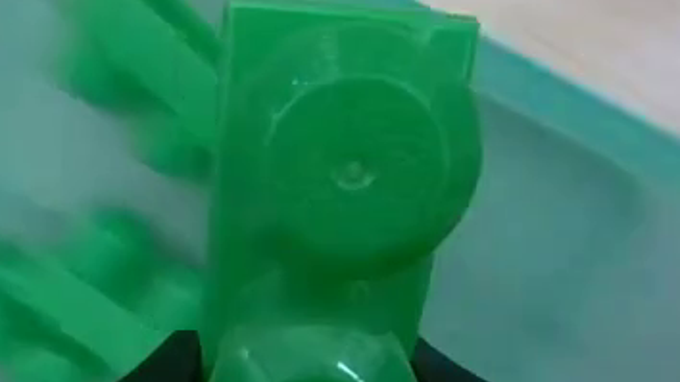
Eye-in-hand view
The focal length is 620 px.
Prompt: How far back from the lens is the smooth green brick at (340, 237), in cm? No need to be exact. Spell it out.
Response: Seven centimetres.

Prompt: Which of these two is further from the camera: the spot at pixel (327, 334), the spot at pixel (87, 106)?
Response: The spot at pixel (87, 106).

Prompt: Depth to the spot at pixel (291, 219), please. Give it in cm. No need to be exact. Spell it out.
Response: Seven centimetres.

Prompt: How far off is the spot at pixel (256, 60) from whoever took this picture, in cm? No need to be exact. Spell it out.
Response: Eight centimetres.

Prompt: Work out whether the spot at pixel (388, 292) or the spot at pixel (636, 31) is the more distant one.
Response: The spot at pixel (636, 31).

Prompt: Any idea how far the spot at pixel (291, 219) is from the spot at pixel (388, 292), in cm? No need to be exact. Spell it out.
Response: Two centimetres.

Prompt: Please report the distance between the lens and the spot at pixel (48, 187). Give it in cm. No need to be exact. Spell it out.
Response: Twenty-two centimetres.

